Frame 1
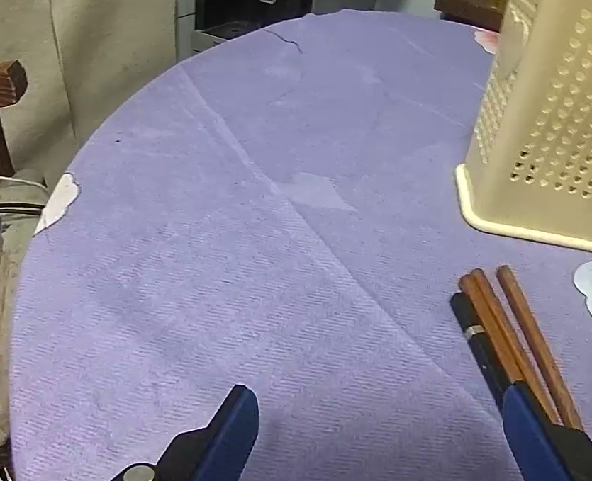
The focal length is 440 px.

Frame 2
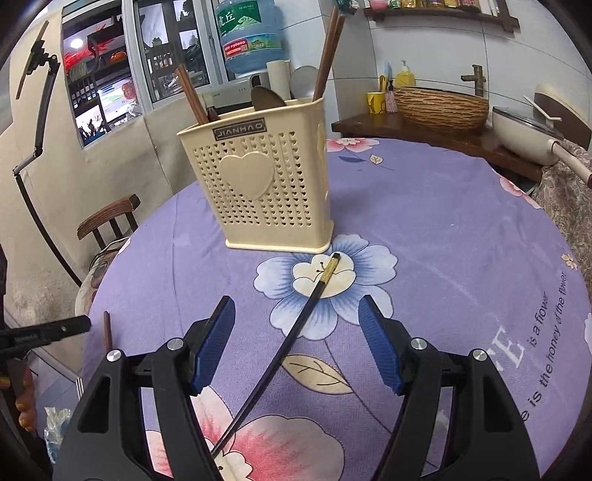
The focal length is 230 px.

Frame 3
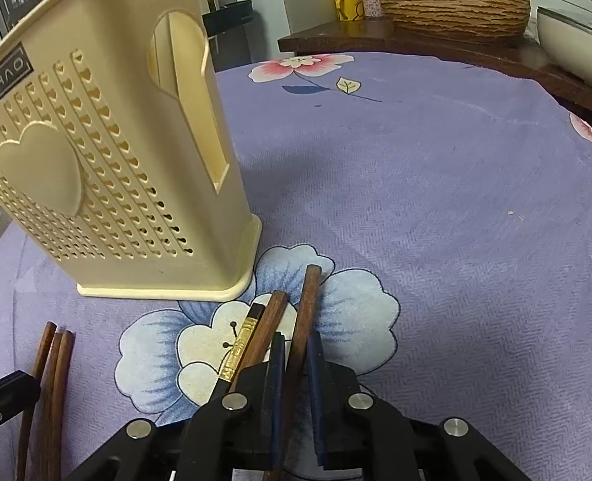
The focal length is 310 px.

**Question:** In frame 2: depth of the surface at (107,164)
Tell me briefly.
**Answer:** About 0.661m.

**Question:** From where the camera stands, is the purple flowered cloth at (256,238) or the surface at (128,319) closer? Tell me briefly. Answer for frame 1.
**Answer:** The surface at (128,319), I think.

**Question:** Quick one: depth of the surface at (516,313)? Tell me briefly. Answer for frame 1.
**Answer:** Looks like 0.181m.

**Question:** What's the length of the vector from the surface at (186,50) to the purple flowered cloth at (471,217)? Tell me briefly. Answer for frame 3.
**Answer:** It's about 0.169m.

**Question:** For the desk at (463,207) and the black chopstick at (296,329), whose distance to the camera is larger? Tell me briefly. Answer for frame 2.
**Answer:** The desk is the more distant one.

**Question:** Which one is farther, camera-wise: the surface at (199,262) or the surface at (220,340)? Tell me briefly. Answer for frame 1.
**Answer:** The surface at (199,262) is farther.

